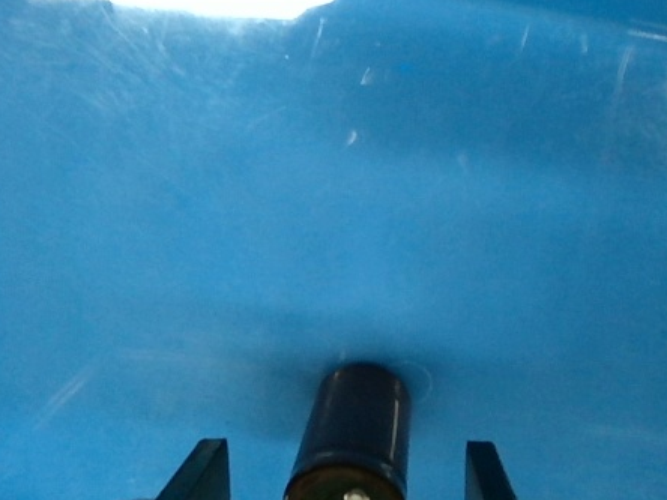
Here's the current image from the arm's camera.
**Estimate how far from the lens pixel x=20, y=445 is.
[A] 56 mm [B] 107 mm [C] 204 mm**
C

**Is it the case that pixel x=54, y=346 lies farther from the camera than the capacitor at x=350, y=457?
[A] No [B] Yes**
B

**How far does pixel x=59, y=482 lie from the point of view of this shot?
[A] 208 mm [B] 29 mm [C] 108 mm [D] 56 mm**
A

